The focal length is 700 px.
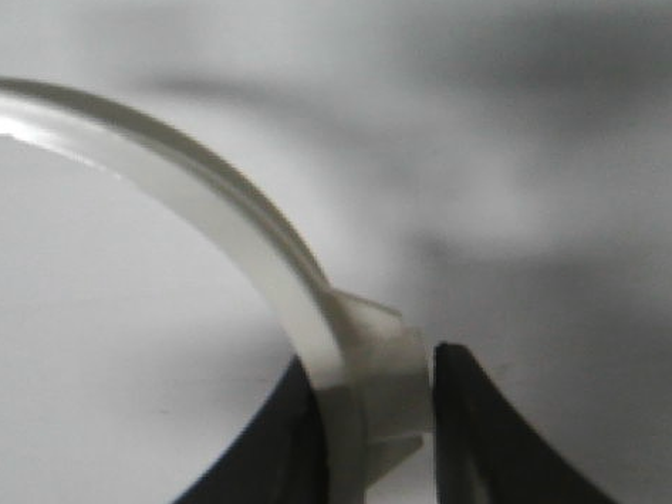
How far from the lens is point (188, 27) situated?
0.507 ft

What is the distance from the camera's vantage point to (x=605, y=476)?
167mm

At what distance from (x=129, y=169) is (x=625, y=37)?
0.107m

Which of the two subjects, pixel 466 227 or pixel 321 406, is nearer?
pixel 321 406

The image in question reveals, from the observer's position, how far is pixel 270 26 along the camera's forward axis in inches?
6.01

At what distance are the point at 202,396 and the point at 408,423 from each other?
0.310ft

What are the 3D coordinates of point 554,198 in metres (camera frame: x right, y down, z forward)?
(0.049, -0.012, 0.154)

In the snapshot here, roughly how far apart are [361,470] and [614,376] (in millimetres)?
102

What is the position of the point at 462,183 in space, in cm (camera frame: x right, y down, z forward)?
(2.8, -1.5, 15.6)

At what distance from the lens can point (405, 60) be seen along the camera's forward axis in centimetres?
15.1

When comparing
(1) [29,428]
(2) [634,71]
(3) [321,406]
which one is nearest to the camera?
(3) [321,406]

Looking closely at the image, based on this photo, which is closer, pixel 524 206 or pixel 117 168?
pixel 117 168

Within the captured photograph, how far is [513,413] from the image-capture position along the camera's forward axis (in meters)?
0.089

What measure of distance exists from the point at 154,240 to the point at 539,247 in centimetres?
8.9

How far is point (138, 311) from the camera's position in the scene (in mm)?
170

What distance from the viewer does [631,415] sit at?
16.3cm

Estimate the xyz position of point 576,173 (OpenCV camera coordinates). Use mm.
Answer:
(53, -17, 153)

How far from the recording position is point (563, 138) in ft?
0.496

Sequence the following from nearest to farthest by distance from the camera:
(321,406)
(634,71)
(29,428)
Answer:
(321,406)
(634,71)
(29,428)

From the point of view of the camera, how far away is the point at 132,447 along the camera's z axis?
7.01 inches

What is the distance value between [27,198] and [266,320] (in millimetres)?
62

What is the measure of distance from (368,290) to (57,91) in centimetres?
8.4
